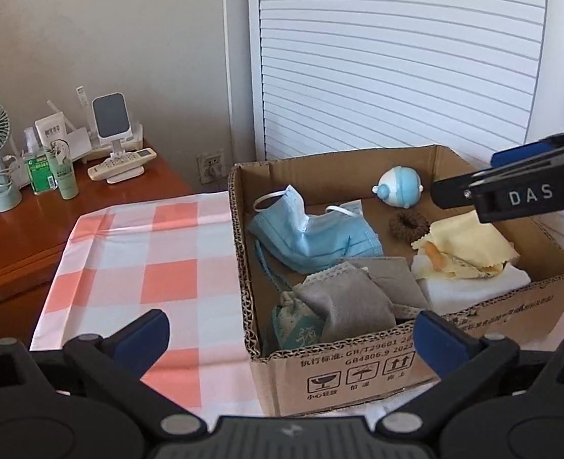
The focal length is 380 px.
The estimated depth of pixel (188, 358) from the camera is 28 centimetres.
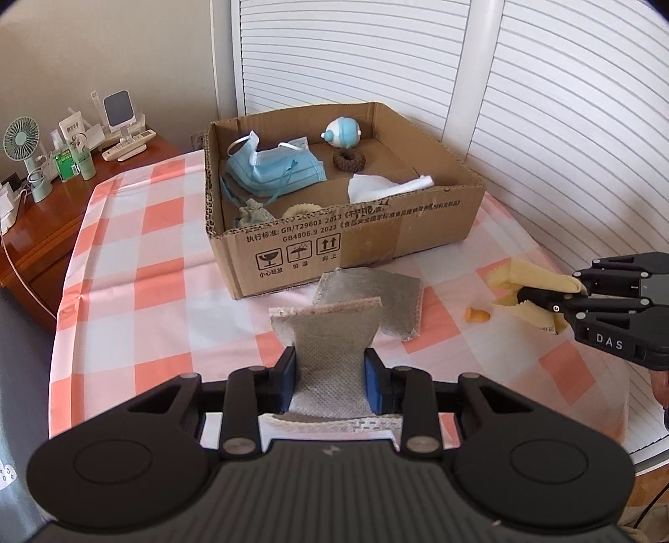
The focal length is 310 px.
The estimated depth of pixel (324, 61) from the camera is 59 centimetres.
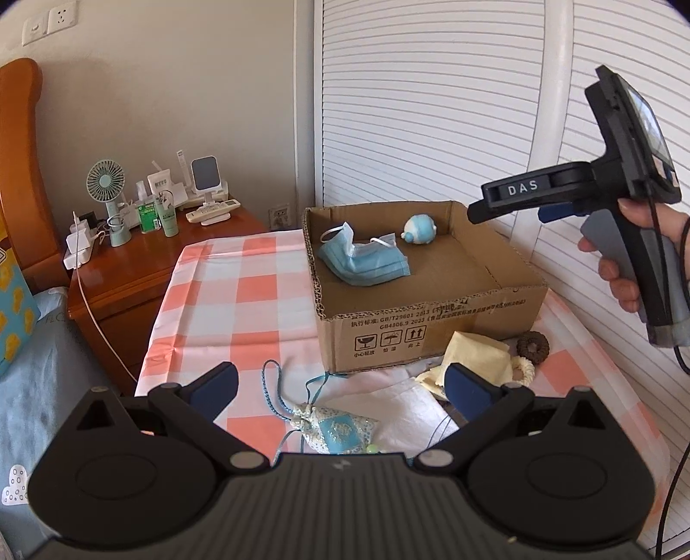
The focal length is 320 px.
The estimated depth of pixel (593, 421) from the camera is 6 centimetres.
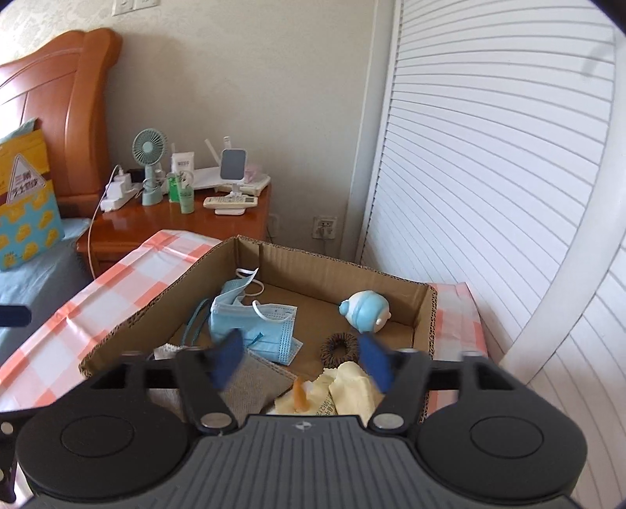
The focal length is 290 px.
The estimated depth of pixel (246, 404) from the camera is 21 centimetres.
